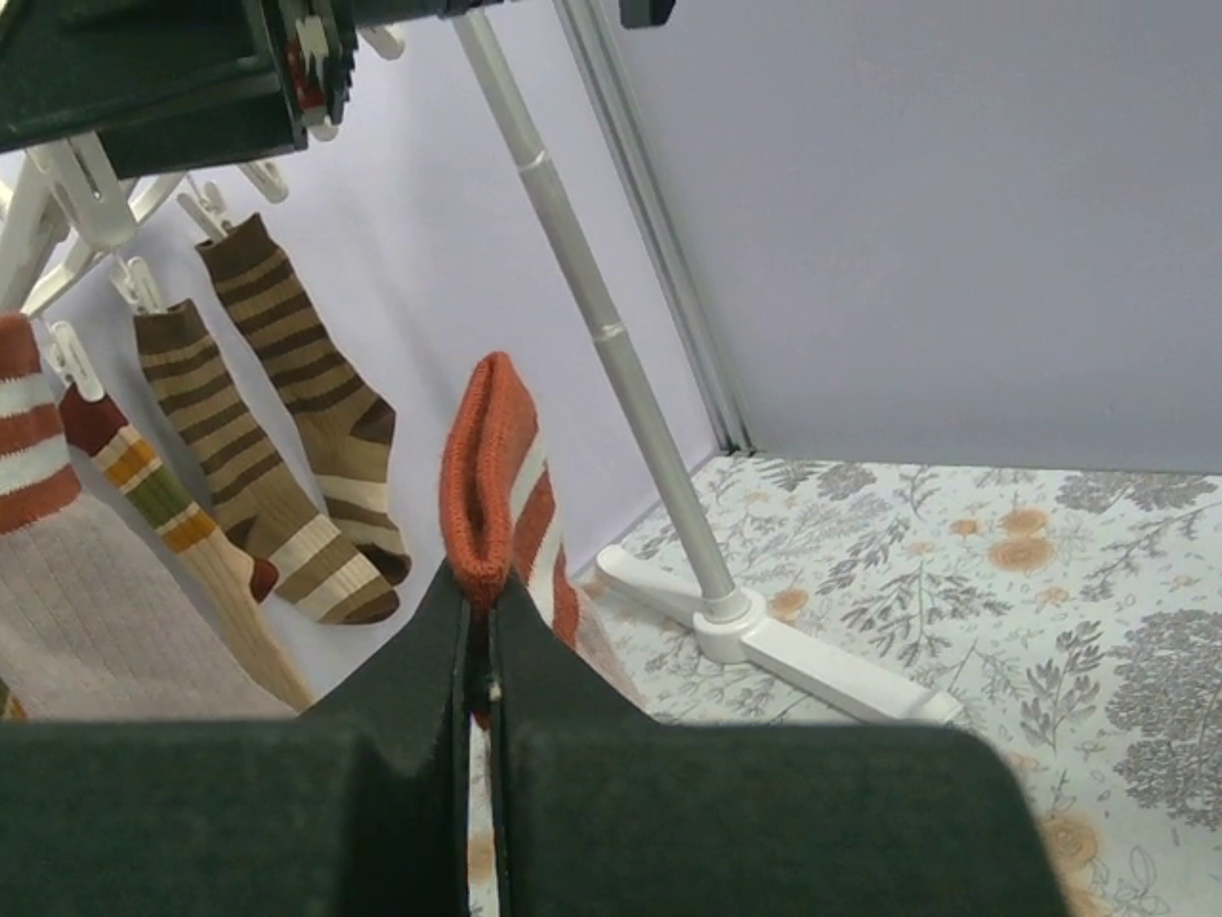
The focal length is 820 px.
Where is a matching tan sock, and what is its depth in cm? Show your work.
Pixel: (342, 415)
Opposite edges: (240, 225), (410, 558)
Size in pixels = √((410 - 240)² + (558 - 225)²) = 374 px
Physical size ≈ 28.4 cm
Depth = focal length · physical size / size in pixels = 820 · 28.4 / 374 = 62.3 cm
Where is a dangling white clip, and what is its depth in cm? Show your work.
Pixel: (73, 163)
Opposite edges: (62, 206), (114, 173)
Size in pixels = √((114 - 62)² + (206 - 173)²) = 62 px
Physical size ≈ 2.0 cm
Depth = focal length · physical size / size in pixels = 820 · 2.0 / 62 = 26.5 cm
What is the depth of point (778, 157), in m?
0.761
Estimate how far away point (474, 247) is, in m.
0.774
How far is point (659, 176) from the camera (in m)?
0.870
